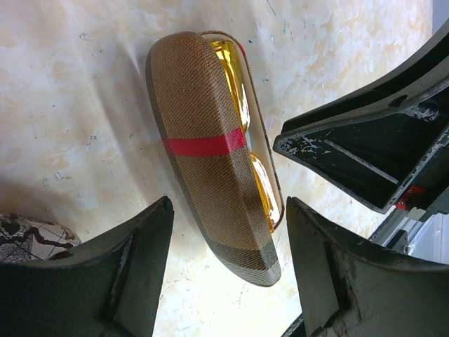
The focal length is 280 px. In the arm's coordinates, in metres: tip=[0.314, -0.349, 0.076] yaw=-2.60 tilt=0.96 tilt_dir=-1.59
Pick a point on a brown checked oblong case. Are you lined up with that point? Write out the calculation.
Brown checked oblong case: at (192, 104)
Spot straight below the gripper: (229, 204)
Gap right in the picture ≈ -0.025 m
Gap up in the picture ≈ 0.051 m
Picture right, in the arm's axes = (cos(yaw), sin(yaw)) = (cos(-2.60), sin(-2.60)) = (-0.857, -0.516)
Picture up, in the arm's axes = (-sin(yaw), cos(yaw)) = (0.516, -0.857)
Move = gap right · picture right + gap up · picture up = -0.025 · (-0.857, -0.516) + 0.051 · (0.516, -0.857) = (0.048, -0.031) m
New position = tip + move = (0.314, -0.349) + (0.048, -0.031) = (0.362, -0.380) m
Length of the move = √(0.048² + (-0.031)²) = 0.057 m
Lined up (within 0.02 m)? 0.057 ≥ 0.02, so no
